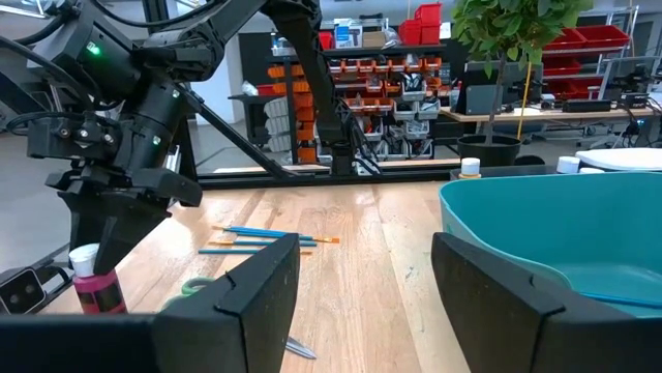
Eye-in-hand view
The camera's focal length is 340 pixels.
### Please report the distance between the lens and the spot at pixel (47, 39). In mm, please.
about 288 millimetres

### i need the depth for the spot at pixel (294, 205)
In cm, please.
about 64.3 centimetres

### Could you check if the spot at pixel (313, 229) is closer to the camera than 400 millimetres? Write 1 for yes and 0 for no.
0

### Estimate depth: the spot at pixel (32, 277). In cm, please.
about 37.3 centimetres

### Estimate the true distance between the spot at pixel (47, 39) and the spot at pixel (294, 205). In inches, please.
about 16.8 inches

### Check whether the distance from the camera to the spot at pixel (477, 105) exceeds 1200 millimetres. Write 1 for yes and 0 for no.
1

